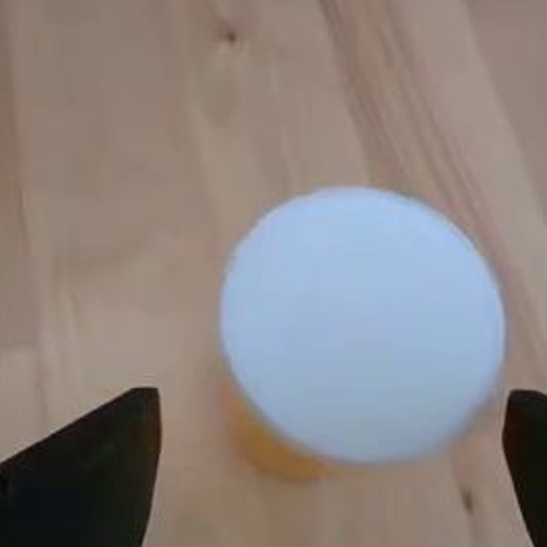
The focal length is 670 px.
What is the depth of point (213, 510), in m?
0.140
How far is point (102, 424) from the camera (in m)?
0.091
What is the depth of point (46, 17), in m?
0.185
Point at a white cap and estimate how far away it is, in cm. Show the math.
Location: (362, 327)
Edges: (221, 325), (504, 325)
Apparent size = 504 - 221 = 283 px
True size ≈ 3.7 cm
Distance from the camera = focal length × true size / apparent size = 670 × 3.7 / 283 = 8.8 cm
